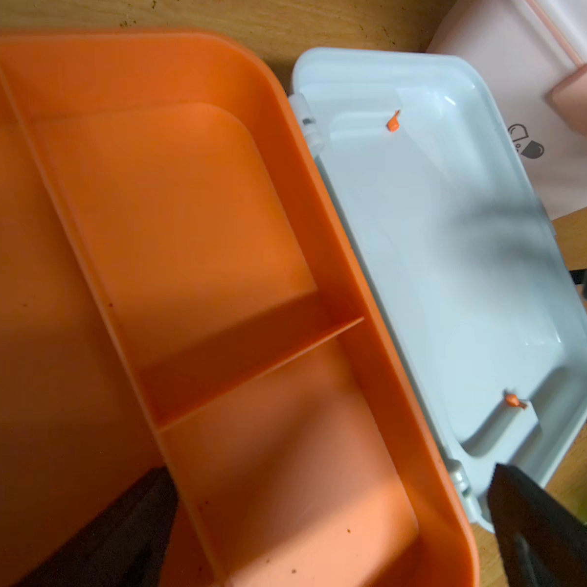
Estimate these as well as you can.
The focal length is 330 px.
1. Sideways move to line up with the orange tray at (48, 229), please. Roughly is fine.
Something like 9 cm left.
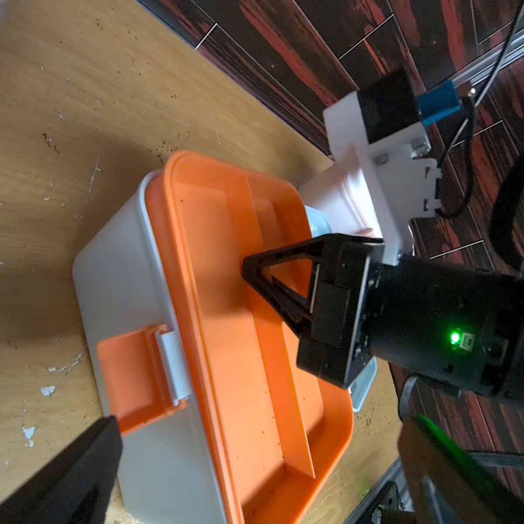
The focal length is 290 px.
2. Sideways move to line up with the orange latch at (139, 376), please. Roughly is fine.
Something like 5 cm left.
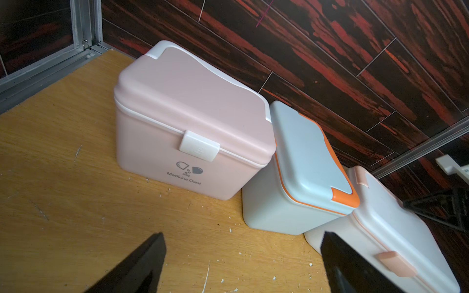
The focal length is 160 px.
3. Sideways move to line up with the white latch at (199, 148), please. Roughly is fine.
Something like 5 cm left.
